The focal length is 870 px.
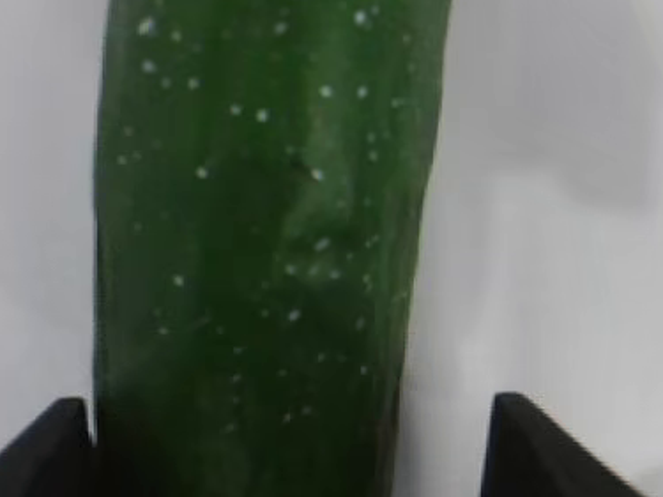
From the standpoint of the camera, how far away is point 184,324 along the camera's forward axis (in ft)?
0.338

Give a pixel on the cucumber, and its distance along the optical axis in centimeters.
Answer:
[264,289], 10.1 centimeters

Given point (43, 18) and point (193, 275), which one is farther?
point (43, 18)

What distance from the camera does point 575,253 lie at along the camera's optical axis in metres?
0.142

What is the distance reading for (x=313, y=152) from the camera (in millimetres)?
100

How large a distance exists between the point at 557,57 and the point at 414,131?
0.133 feet

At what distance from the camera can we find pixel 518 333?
0.145 metres

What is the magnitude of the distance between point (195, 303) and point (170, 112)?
2.2 cm

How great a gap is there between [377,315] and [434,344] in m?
0.041

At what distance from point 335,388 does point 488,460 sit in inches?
0.92

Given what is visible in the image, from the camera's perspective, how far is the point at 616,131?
13.7 cm

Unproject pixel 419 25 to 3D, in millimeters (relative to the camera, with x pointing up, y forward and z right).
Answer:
(26, 104, 10)

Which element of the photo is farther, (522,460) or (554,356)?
(554,356)

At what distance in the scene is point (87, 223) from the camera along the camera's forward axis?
151 millimetres

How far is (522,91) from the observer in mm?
137

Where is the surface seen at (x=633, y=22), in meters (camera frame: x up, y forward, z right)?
(0.034, 0.134, 0.045)

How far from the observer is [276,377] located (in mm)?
104
